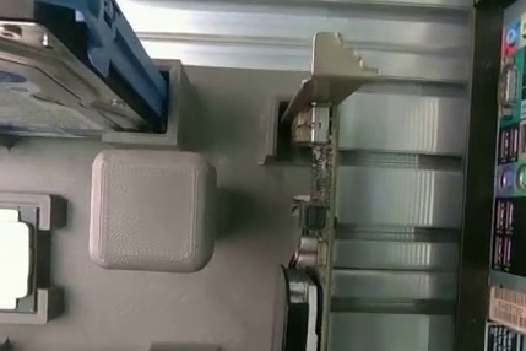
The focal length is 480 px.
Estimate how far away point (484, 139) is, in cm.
24.5
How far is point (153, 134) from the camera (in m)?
0.21
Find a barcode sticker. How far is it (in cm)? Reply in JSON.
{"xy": [511, 308], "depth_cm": 22.6}
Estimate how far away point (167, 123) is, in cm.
21.5
